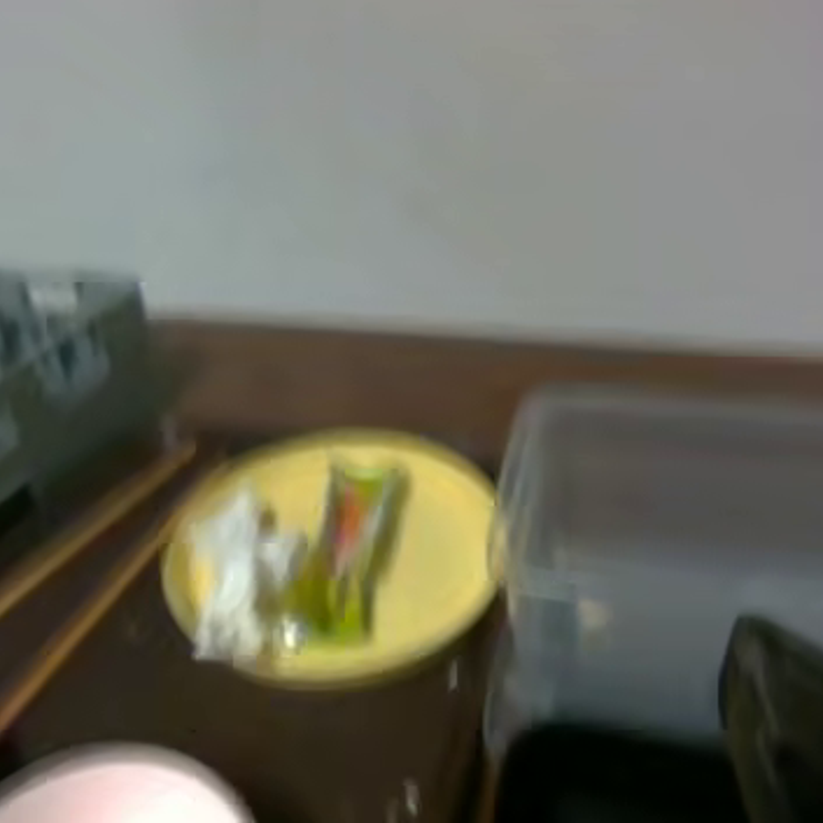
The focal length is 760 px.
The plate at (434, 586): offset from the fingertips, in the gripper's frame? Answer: Right 1.9 in, down 6.9 in, forward 9.4 in.
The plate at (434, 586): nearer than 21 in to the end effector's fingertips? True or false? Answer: True.
